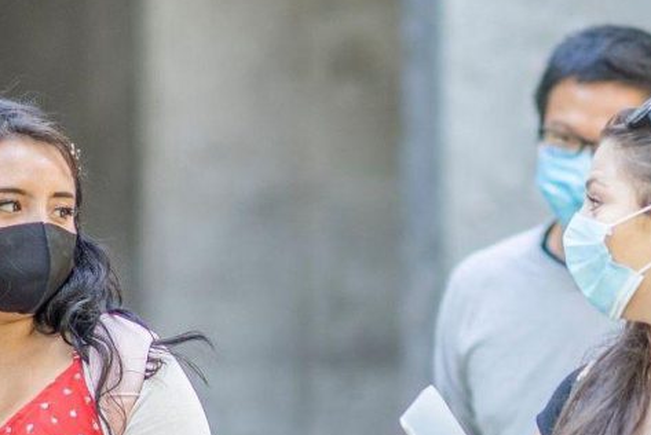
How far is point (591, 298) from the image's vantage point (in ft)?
21.7

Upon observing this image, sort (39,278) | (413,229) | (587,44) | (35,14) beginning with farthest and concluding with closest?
(35,14) > (413,229) > (587,44) > (39,278)

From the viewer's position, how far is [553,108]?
8.76 metres

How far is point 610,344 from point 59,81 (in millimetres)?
8733

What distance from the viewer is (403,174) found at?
14602 mm

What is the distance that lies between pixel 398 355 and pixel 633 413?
9.83 m

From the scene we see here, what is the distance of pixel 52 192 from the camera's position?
21.1 feet

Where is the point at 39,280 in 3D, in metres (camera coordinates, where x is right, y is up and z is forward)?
(-0.53, -0.12, 6.32)

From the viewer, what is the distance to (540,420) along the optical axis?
6.76m

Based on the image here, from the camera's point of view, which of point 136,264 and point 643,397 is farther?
point 136,264

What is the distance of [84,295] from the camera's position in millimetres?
6571

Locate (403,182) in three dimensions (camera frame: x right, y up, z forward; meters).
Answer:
(0.33, 0.15, 14.32)

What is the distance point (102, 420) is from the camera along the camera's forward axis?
6.17 metres

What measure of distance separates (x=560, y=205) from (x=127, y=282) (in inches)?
265

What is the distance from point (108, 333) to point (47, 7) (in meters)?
9.09

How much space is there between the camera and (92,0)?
15141mm

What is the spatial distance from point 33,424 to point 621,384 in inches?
45.0

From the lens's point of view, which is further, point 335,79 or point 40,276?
point 335,79

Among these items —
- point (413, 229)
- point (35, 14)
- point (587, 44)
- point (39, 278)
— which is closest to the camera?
point (39, 278)

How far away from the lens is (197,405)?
20.8ft

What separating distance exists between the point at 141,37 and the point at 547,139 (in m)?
6.04

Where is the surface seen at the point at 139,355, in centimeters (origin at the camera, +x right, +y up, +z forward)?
(-34, -26, 634)
